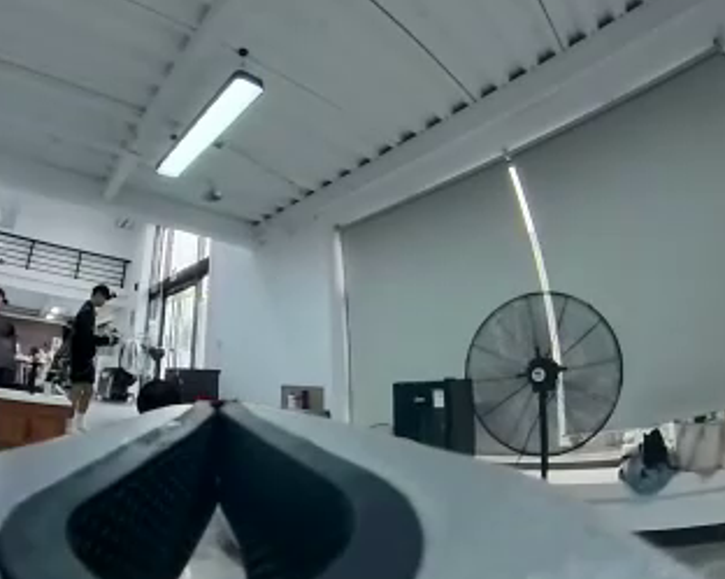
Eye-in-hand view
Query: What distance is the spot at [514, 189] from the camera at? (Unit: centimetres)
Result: 267.1 centimetres
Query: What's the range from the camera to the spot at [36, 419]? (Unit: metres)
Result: 1.789 metres
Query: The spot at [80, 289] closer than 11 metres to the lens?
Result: Yep
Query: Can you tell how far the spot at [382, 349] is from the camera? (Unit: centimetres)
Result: 322.5 centimetres
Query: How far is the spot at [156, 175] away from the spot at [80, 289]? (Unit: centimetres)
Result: 349.1 centimetres
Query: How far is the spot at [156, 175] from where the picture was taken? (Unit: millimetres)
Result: 2747 millimetres
